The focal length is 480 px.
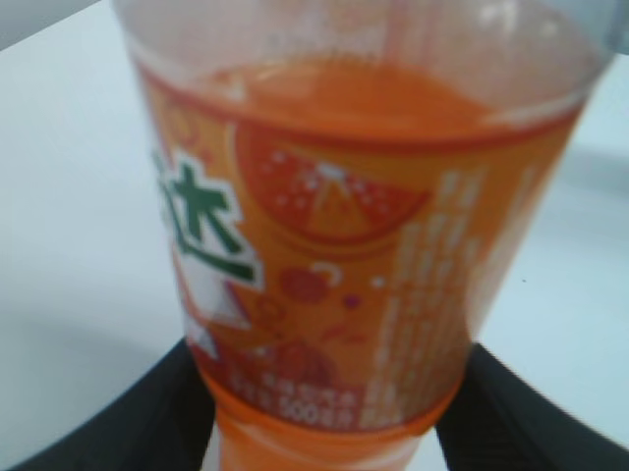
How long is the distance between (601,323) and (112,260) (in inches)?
9.73

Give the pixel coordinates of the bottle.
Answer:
[334,246]

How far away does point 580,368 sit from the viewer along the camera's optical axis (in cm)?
22.3

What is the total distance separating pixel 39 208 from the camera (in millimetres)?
260

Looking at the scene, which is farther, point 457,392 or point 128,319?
point 128,319

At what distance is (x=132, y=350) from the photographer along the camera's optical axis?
0.210m

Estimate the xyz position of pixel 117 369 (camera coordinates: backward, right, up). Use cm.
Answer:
(-20.4, -8.4, -6.2)

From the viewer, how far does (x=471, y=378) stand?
9.4cm

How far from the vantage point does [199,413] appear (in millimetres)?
102

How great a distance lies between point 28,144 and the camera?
29.5 centimetres

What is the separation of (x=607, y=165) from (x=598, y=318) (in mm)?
147

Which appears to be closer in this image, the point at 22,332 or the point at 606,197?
the point at 22,332

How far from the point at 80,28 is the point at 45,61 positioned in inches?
2.33

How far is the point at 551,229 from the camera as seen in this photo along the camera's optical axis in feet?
0.943

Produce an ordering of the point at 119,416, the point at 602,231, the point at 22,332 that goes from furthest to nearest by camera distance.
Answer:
the point at 602,231 > the point at 22,332 > the point at 119,416

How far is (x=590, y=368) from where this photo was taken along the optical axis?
22.4 centimetres

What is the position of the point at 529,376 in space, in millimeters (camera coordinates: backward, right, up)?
(-216, 94, -69)

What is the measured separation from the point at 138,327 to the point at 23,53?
267 mm
